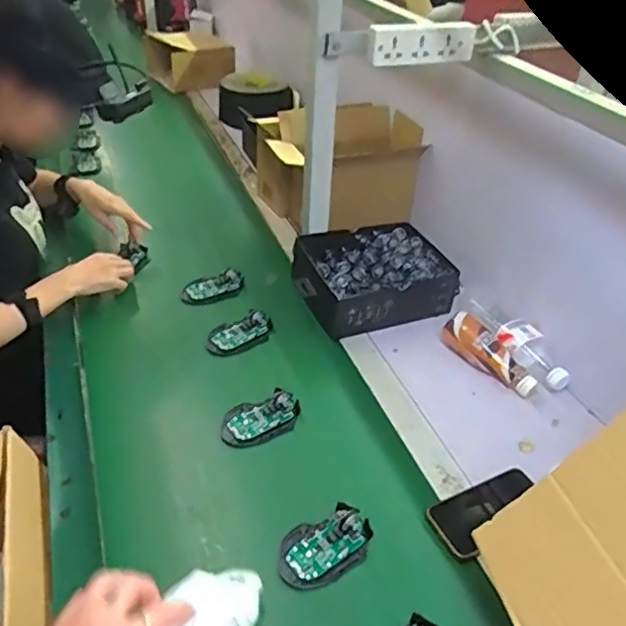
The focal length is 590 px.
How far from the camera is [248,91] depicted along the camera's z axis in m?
1.67

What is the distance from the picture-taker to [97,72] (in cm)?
92.5

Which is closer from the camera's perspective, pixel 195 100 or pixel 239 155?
pixel 239 155

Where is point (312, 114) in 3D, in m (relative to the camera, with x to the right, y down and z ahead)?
(-0.001, -0.310, 0.925)

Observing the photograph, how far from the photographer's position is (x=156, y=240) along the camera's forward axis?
3.952 ft

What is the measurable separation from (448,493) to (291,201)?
28.96 inches

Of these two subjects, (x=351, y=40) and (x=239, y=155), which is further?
(x=239, y=155)

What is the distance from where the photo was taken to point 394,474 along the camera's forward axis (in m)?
0.76

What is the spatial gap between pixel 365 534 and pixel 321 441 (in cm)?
14.6

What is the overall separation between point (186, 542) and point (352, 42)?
708 mm

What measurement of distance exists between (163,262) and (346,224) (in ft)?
1.18

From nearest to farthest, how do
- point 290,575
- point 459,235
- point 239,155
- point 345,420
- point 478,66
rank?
point 290,575
point 345,420
point 478,66
point 459,235
point 239,155

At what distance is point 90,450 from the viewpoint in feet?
2.54

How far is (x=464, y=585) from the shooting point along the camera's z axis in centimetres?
64.9

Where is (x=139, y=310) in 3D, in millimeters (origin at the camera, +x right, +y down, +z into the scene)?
(-298, -4, 1017)

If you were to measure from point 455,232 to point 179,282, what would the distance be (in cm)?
51.8

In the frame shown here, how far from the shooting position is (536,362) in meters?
0.92

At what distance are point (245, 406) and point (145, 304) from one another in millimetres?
310

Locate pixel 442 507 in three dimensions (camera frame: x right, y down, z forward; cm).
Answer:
(15.7, 23.7, 72.2)

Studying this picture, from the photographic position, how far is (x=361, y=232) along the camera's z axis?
1075mm

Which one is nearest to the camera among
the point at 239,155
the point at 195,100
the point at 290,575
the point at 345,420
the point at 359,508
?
the point at 290,575

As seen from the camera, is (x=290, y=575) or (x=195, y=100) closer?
(x=290, y=575)

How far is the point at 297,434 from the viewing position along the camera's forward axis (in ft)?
2.64
